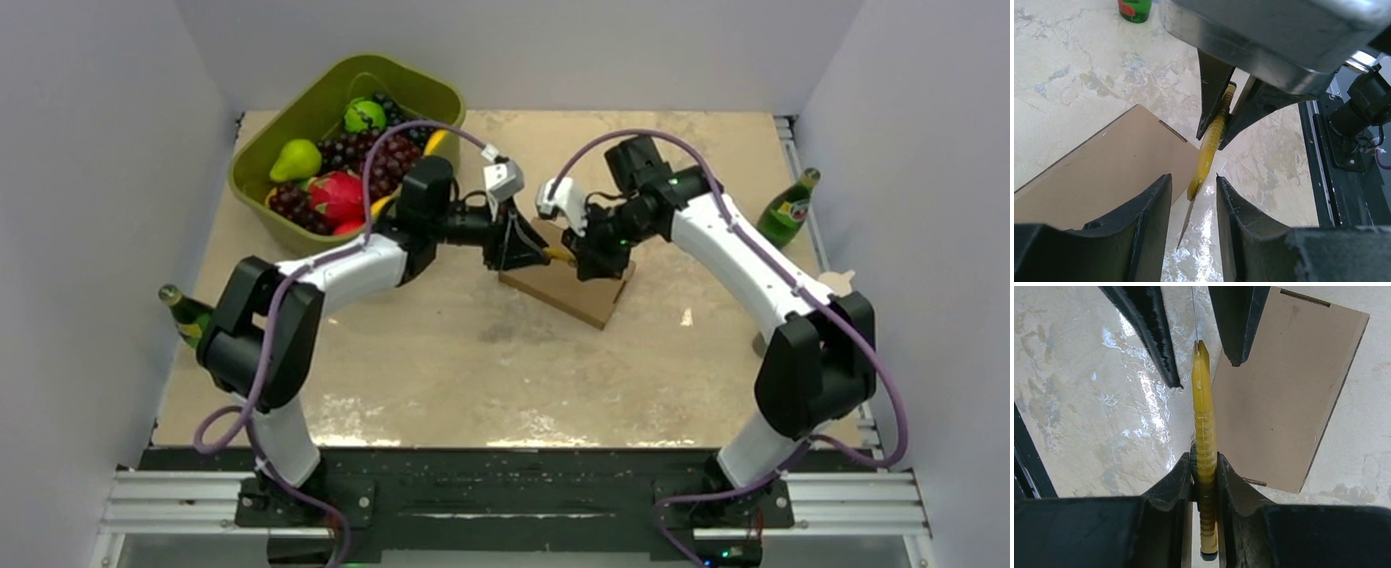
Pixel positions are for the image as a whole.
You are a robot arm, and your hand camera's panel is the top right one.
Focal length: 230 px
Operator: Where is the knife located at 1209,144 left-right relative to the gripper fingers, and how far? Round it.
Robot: Right: 0.01 m
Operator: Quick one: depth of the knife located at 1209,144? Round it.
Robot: 0.15 m
